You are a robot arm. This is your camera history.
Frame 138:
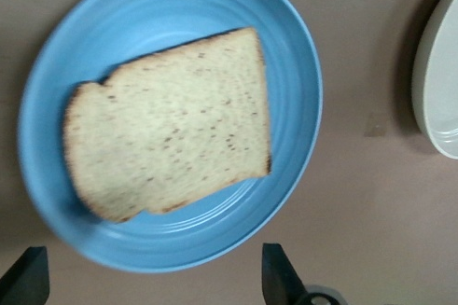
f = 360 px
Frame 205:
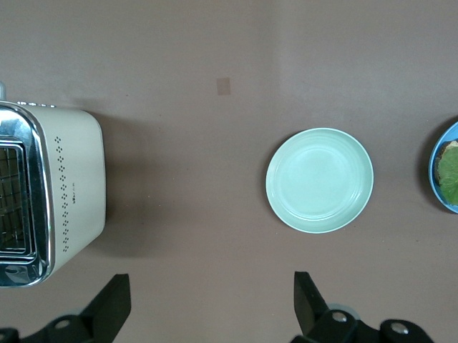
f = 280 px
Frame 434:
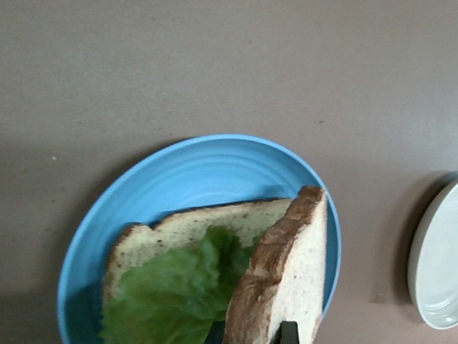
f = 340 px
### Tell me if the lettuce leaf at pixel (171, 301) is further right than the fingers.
no

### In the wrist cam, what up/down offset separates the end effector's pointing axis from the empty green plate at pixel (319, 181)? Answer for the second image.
up: 18 millimetres

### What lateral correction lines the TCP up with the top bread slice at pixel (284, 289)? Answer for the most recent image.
right: 13 millimetres

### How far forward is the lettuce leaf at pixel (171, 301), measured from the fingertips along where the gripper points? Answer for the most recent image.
34 millimetres

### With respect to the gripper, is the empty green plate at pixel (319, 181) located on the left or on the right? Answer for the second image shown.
right

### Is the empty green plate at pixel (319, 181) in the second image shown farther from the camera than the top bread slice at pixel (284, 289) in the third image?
yes

